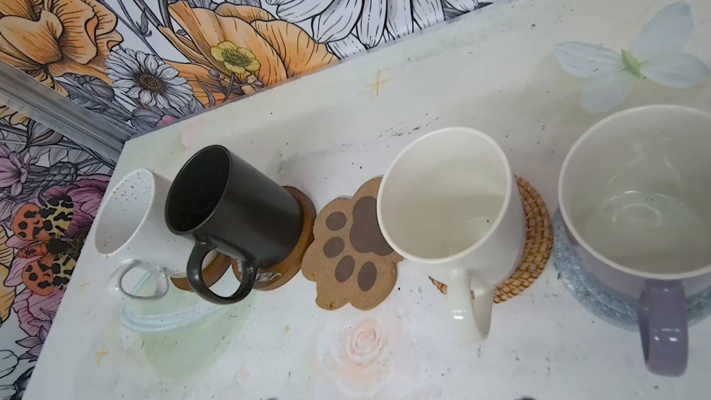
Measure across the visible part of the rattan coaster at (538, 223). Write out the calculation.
Physical size ≈ 7.5 cm
Edge pixels: (519, 293), (538, 192)
Apparent size = √((538 − 519)² + (293 − 192)²) = 103 px
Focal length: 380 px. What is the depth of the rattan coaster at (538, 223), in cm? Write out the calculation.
Depth = focal length × physical size ÷ apparent size = 380 × 7.5 ÷ 103 = 27.7 cm
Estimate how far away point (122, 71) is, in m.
0.581
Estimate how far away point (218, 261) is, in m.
0.432
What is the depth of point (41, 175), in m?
0.630
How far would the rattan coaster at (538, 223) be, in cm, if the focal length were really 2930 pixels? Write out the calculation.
Depth = focal length × physical size ÷ apparent size = 2930 × 7.5 ÷ 103 = 213.3 cm
